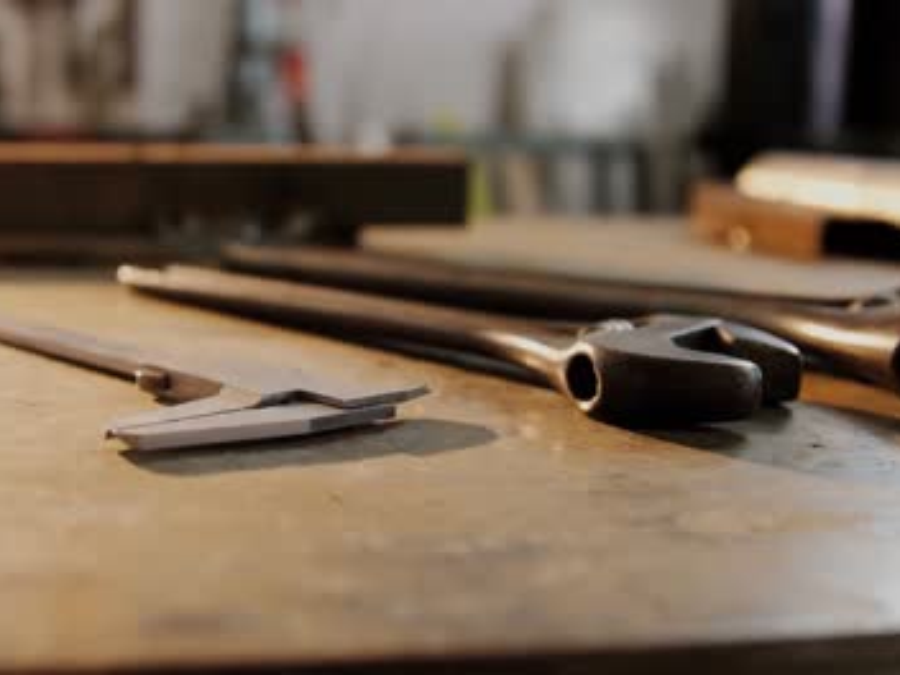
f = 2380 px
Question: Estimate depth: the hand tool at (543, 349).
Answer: 91.7 cm

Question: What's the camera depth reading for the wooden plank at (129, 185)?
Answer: 145.4 cm

